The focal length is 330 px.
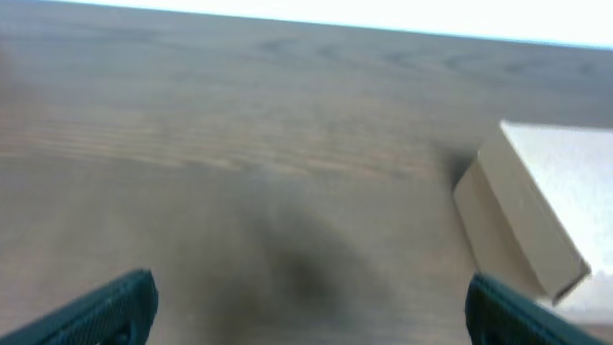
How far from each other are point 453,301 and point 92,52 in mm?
538

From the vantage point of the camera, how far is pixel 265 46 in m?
0.51

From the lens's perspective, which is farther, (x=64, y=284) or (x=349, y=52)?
(x=349, y=52)

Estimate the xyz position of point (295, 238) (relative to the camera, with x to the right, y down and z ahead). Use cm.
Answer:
(-1.0, 6.0, 30.1)

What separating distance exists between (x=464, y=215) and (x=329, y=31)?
38.1 cm

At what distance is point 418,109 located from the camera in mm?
440

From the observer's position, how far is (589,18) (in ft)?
1.82

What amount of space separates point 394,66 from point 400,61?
0.02 m

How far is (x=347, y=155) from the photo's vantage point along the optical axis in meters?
0.37

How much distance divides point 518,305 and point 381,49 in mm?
516

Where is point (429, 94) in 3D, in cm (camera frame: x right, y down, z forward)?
(17.2, -10.8, 46.3)

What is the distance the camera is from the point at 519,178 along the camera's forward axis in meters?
0.24

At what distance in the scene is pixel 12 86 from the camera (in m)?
0.40

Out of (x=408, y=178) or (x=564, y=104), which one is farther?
(x=564, y=104)

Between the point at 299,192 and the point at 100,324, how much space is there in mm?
265

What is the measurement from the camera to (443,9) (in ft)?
1.79

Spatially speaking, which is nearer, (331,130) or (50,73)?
(331,130)

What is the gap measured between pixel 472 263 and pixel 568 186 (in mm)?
107

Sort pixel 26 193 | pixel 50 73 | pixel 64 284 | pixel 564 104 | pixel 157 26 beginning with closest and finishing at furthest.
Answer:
pixel 64 284 → pixel 26 193 → pixel 50 73 → pixel 564 104 → pixel 157 26

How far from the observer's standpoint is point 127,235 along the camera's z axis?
11.41 inches

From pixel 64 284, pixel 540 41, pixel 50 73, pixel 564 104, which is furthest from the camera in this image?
pixel 540 41

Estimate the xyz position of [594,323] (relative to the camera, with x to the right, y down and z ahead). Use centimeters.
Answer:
(23.3, 12.3, 26.6)

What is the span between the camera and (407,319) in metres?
0.26
